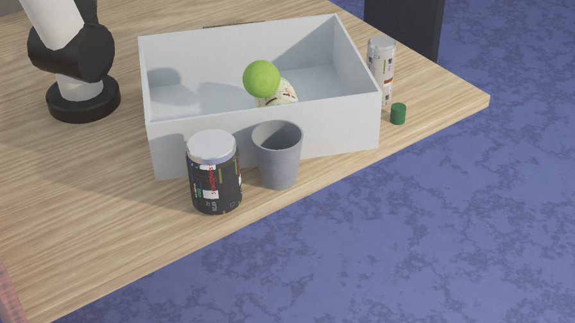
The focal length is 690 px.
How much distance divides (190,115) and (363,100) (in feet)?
1.168

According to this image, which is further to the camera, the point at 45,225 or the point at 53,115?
the point at 53,115

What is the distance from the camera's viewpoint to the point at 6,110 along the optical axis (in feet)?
4.464

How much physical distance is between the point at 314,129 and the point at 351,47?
21.1 centimetres

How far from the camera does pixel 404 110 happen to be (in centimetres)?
128.1

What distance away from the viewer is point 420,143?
8.904 feet

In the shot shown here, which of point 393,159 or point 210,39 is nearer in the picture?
point 210,39

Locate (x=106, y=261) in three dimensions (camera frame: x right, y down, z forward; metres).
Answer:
(-0.275, 0.152, 1.042)

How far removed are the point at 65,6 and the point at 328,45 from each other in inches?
20.86

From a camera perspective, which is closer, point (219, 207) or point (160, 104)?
point (219, 207)

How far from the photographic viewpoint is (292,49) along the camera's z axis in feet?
4.666

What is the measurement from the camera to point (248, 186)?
1.171 m

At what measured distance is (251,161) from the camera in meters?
1.202

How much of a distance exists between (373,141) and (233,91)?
326mm

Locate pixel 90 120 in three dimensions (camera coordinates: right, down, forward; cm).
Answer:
(-37.7, -7.8, 131.7)

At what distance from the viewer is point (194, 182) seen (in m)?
1.078

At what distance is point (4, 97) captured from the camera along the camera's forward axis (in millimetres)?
1396
